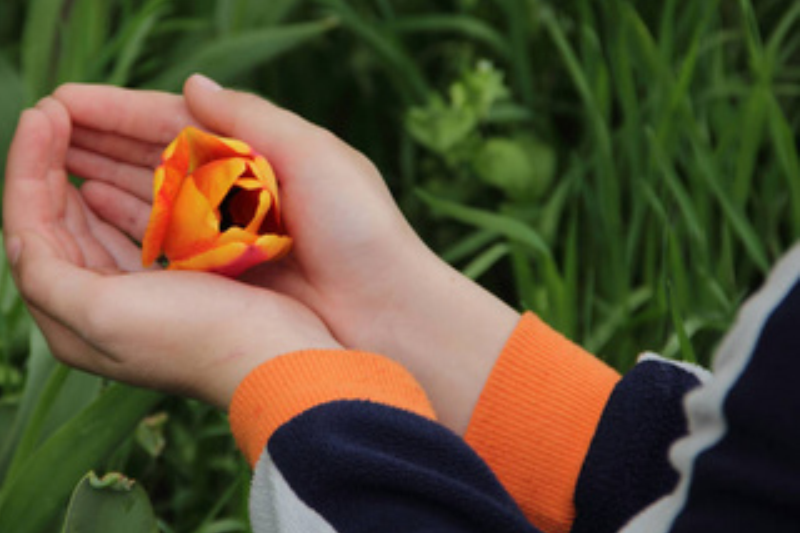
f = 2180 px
Q1. Straight-line distance, the point at (368, 324) to the orange cuff at (316, 389) in centimetres?
A1. 9.9

Q2. What distance is the orange cuff at (316, 389) from the camera at in centimetres?
A2. 80.8

Q3. What distance is there between the point at (23, 151) and the point at (131, 158) in centimetres?
A3. 6.9

Q4. The point at (131, 158) is how far from the camera in centimetres?
A4. 94.5

Q5. In this photo, does the point at (23, 151) lie less than 67 cm from the point the shot was taken from? Yes or no?
A5. no

